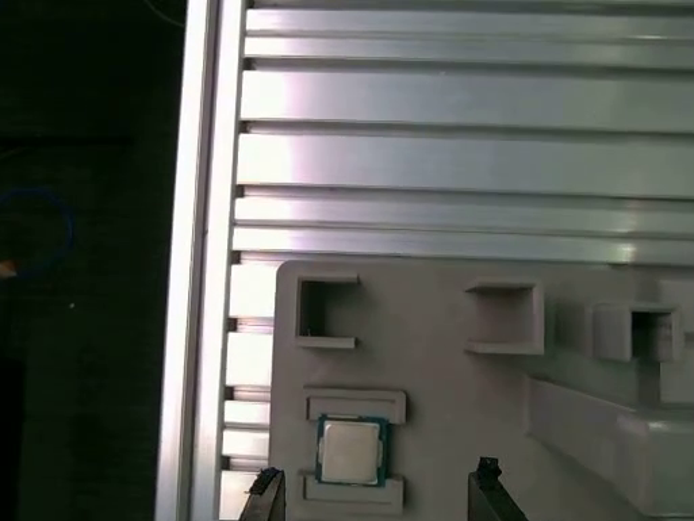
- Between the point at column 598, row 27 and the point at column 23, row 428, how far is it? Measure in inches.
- 51.9 inches.
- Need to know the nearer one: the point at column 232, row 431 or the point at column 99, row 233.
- The point at column 232, row 431.
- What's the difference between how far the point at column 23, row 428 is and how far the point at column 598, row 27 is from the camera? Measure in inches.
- 33.1 inches.
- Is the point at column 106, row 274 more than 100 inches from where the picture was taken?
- No.
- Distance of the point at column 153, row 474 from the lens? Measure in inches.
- 44.9 inches.
